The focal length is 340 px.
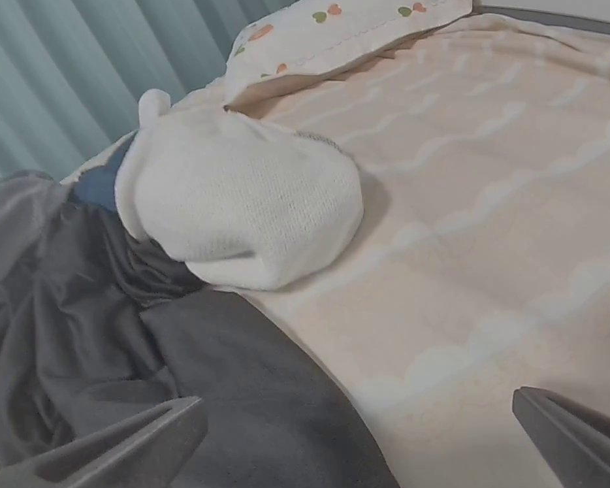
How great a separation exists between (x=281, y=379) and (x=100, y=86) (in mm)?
1533

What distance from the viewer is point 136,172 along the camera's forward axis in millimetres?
192

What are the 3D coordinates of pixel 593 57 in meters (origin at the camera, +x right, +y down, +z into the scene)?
(0.266, -0.175, 0.220)

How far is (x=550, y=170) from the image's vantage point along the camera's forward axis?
0.175 metres

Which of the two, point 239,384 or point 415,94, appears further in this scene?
point 415,94

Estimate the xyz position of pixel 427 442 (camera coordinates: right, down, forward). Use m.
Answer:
(0.044, 0.076, 0.112)

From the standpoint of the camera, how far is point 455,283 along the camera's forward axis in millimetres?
155

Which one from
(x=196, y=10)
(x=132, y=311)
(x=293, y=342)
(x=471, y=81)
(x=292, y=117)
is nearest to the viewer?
(x=293, y=342)

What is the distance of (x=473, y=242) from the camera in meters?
0.167

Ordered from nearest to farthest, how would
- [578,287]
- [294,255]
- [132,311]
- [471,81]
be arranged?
[578,287]
[294,255]
[132,311]
[471,81]

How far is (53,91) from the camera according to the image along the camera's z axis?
3.868 ft

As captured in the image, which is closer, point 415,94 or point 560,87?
point 560,87

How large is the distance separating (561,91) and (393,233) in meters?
0.210

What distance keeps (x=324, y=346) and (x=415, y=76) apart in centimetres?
33.7

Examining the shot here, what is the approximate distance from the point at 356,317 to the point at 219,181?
10.4 centimetres

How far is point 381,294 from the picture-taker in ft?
0.566

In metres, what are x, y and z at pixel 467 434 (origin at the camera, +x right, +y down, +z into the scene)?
(0.058, 0.071, 0.107)

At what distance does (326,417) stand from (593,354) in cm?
11.0

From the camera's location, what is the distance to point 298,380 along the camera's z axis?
0.144 metres

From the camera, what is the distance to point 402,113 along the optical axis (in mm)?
305

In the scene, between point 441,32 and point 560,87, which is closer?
point 560,87

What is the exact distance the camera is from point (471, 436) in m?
0.106

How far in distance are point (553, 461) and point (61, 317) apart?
264mm
